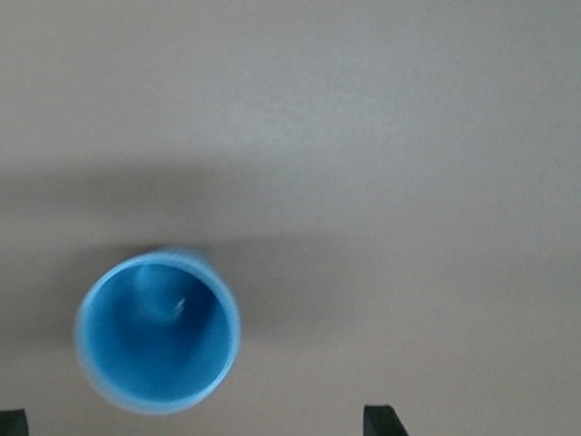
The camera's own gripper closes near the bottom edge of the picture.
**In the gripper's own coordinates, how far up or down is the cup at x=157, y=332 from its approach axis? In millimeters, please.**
51 millimetres down

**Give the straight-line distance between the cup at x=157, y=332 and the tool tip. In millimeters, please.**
approx. 235 millimetres

